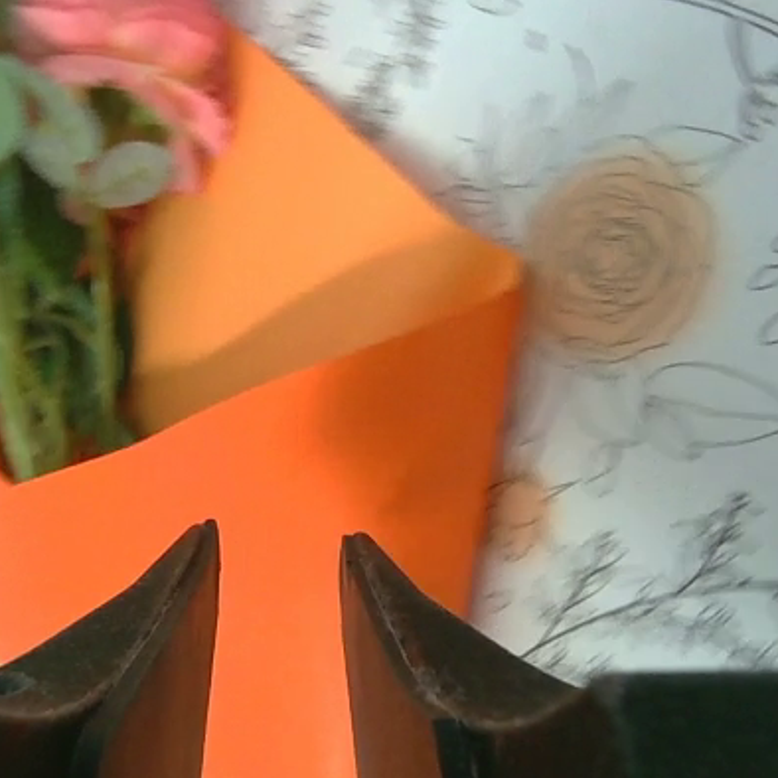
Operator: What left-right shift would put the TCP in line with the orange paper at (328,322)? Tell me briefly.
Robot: 0.013 m to the right, more or less.
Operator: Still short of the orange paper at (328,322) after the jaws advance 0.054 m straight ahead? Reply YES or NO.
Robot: YES
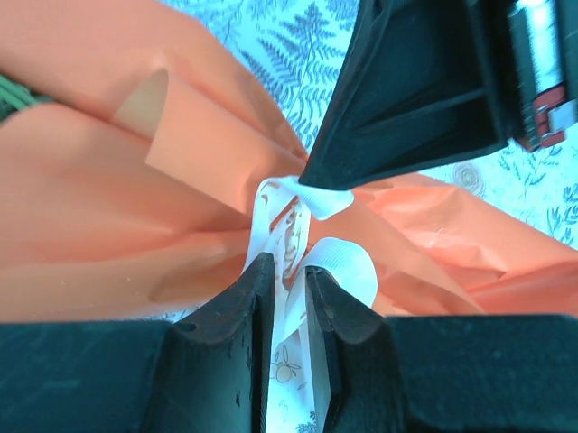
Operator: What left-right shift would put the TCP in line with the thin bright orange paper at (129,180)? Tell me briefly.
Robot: 0.074 m to the left, more or less.
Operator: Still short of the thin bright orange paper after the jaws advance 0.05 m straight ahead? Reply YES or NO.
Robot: NO
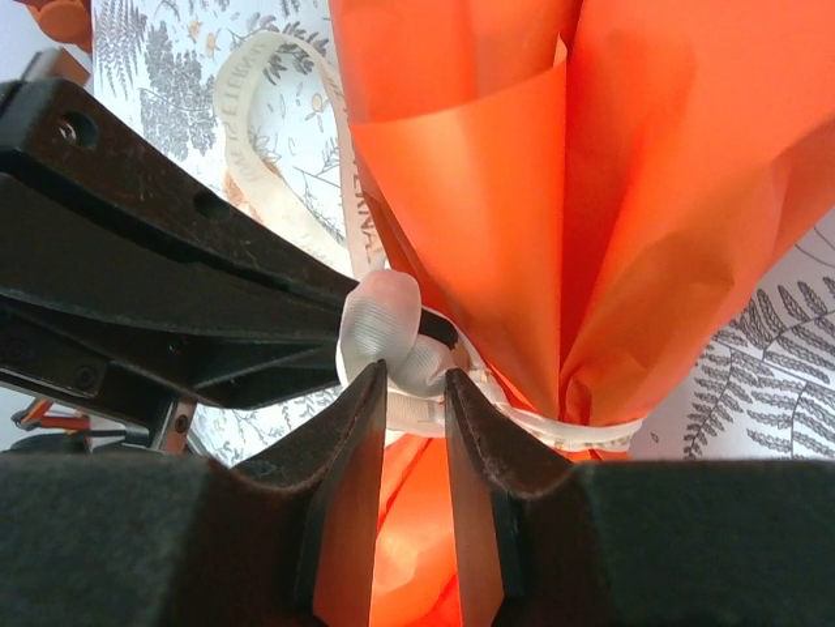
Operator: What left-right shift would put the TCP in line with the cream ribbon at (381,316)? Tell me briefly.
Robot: 0.009 m to the left, more or less.
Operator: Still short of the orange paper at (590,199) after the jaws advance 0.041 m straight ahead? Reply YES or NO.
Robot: NO
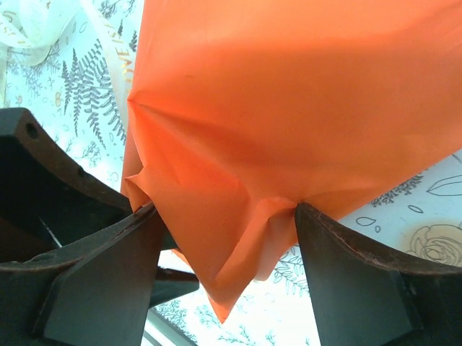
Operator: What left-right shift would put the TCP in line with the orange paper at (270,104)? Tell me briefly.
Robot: 0.018 m to the right, more or less.
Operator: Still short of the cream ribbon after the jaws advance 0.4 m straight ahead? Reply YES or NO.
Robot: NO
